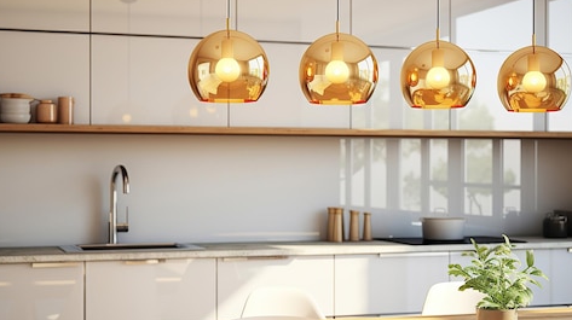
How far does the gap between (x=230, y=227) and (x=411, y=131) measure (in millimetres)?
1154

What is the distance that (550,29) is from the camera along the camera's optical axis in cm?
552

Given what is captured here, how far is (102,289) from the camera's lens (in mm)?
4458

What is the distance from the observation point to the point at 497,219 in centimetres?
577

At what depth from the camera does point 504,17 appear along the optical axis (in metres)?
5.45

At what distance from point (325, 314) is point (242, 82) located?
231 centimetres

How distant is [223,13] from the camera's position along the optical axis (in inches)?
195

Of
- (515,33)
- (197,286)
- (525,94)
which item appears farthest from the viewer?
(515,33)

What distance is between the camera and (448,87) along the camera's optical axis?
9.92 ft

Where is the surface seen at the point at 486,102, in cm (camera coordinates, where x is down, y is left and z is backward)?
(-34, -116, -539)

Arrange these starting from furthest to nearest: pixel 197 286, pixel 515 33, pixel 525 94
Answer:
pixel 515 33 → pixel 197 286 → pixel 525 94

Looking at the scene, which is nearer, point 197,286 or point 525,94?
point 525,94

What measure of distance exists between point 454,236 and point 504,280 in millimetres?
2331

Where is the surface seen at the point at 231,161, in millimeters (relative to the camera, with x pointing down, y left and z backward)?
(7, 308, -5270)

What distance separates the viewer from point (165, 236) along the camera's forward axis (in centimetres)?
514

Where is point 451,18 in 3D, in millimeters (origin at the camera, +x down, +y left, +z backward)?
(-809, -947, -5325)

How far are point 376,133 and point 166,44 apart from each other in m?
1.25

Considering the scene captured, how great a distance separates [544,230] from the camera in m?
5.61

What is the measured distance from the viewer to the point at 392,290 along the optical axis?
16.1 ft

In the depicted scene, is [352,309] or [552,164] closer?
[352,309]

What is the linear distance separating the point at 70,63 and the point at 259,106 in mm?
1013

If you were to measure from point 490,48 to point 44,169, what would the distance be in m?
2.61

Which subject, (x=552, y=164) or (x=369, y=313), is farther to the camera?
(x=552, y=164)
